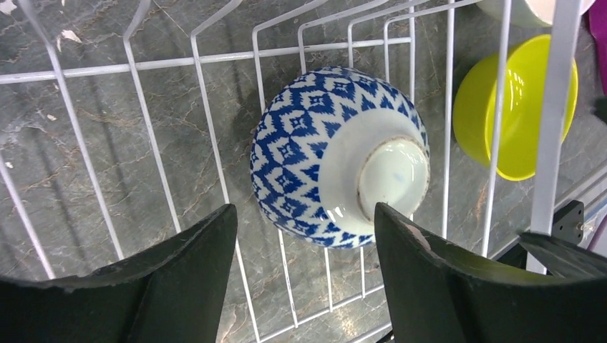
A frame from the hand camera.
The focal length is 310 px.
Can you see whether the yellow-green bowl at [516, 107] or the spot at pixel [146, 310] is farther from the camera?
Probably the yellow-green bowl at [516, 107].
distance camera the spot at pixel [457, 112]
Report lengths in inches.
10 inches or so.
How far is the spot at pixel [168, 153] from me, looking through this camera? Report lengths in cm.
About 18 centimeters.
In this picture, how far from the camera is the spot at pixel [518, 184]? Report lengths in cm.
Around 35 centimeters.
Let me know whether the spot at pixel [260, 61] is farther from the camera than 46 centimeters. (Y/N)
N.
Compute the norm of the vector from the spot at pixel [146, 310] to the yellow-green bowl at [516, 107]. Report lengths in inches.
Looks like 13 inches.
